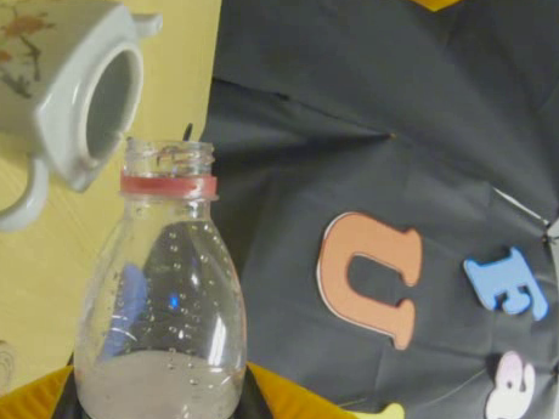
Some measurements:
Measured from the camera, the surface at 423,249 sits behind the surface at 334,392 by 29 cm.
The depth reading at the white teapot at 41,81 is 7 cm.
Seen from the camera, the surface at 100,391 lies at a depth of 9 cm.
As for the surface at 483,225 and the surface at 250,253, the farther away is the surface at 483,225.
